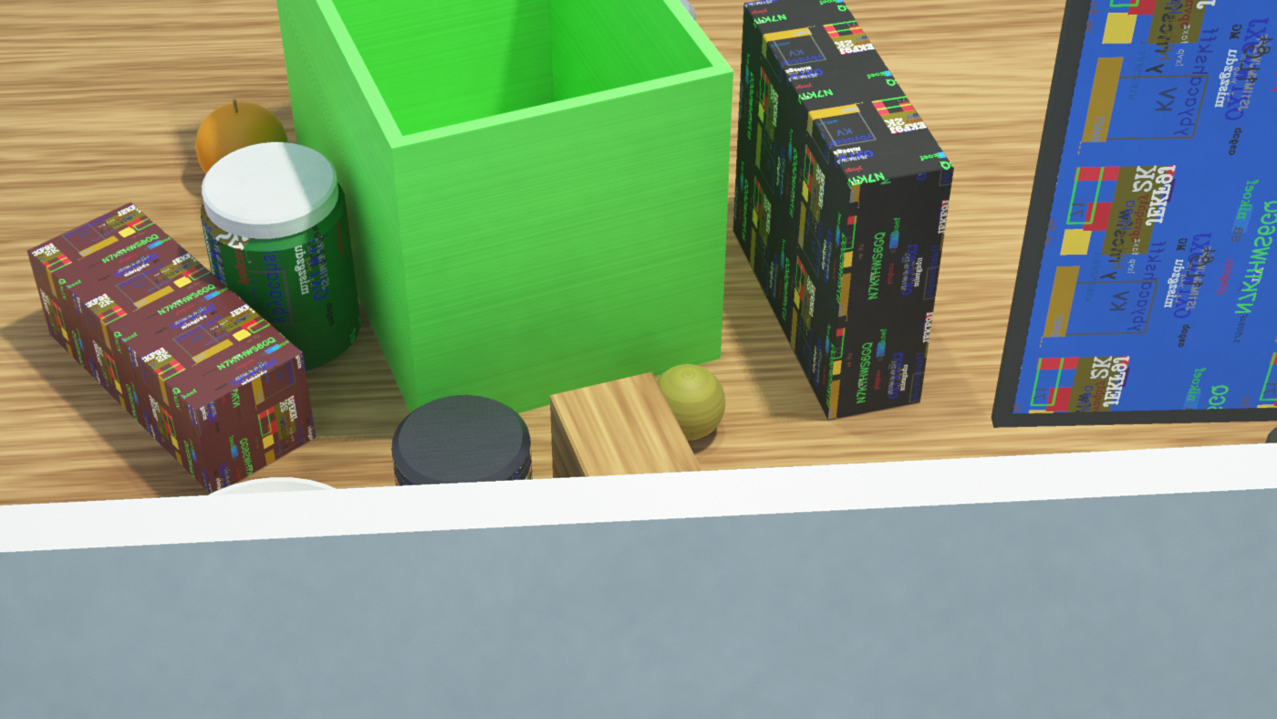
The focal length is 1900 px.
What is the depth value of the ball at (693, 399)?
approx. 113.3 cm

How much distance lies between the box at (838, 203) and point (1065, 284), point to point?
approx. 16.3 cm

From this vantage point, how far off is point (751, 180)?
approx. 124.8 cm

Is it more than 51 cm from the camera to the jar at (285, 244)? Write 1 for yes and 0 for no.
1

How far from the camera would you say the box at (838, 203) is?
approx. 108.1 cm

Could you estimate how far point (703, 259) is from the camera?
approx. 115.7 cm

